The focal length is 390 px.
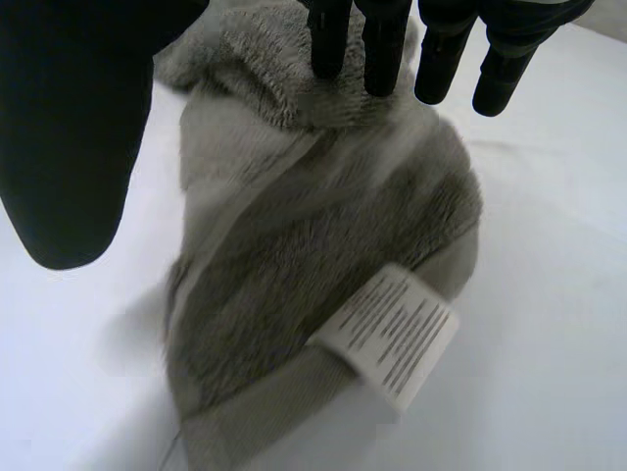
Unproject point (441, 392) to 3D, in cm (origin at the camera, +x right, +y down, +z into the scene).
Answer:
(5.0, 6.1, 14.5)

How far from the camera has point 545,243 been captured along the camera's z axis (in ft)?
0.70

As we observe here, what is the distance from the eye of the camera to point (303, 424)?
13.2cm

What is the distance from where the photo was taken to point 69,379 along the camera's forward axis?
0.14 meters

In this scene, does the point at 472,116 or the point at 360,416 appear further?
the point at 472,116

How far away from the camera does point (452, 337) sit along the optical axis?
0.15 m

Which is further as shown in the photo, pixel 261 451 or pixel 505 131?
pixel 505 131

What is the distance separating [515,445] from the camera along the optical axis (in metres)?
0.14

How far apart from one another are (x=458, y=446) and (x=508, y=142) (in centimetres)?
22.7

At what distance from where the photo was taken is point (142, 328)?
151 millimetres

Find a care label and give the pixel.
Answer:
[391, 337]

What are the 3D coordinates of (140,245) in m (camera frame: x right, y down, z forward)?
(-0.076, 0.006, 0.172)

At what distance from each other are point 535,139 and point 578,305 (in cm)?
15.8

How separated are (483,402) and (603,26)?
695mm

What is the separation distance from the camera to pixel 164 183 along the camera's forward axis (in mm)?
196

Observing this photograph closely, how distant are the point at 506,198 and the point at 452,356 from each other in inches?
4.86

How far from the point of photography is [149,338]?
0.489 feet

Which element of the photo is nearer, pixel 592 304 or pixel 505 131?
pixel 592 304
